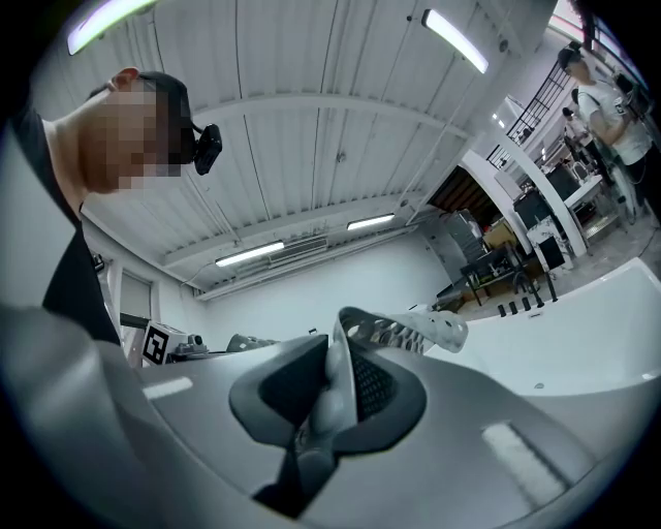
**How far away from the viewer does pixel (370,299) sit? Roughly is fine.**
approximately 12 feet

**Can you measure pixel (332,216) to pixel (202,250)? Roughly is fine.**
approximately 7 feet

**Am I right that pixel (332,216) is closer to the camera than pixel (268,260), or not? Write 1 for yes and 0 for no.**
1

